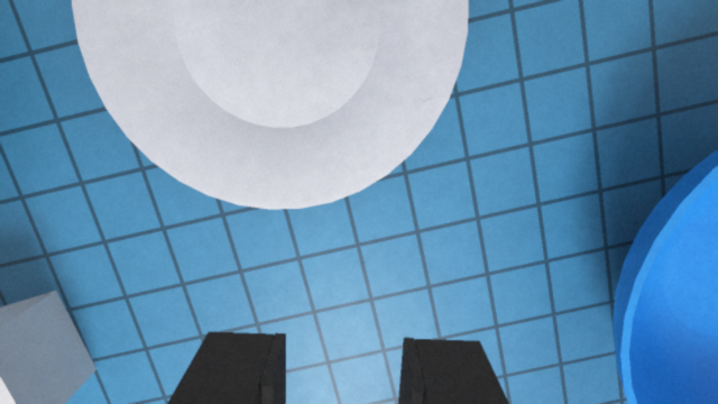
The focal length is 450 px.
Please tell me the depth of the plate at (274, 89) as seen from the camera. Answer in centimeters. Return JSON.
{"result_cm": 18.0}
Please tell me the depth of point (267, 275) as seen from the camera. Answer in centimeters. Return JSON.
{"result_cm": 20.4}
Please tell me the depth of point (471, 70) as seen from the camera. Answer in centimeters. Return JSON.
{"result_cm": 18.3}
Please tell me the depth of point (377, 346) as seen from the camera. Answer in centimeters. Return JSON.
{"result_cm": 21.3}
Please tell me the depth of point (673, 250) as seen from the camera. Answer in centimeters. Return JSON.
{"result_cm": 19.9}
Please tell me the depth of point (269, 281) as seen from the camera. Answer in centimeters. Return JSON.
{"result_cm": 20.4}
